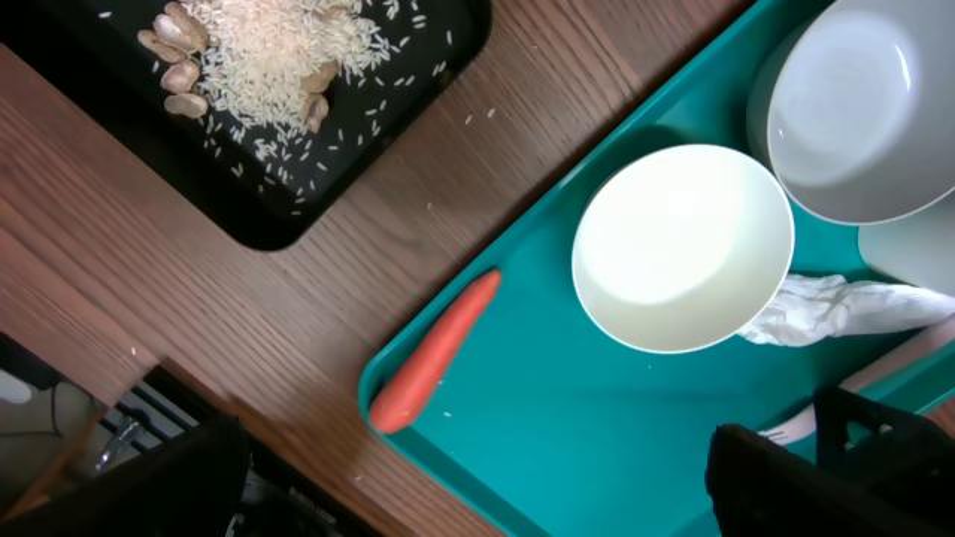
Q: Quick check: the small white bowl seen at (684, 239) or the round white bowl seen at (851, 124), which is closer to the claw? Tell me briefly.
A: Nearer: the small white bowl
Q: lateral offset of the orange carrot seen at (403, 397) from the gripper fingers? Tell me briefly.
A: Roughly 0.049 meters to the left.
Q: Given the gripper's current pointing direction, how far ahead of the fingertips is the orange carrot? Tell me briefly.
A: That'd be 0.176 meters.
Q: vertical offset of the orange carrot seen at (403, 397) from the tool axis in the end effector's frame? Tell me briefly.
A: Go 0.141 meters down.
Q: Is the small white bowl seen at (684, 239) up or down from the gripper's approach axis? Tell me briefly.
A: Shift down.
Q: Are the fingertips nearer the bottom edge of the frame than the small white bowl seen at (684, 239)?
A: Yes.
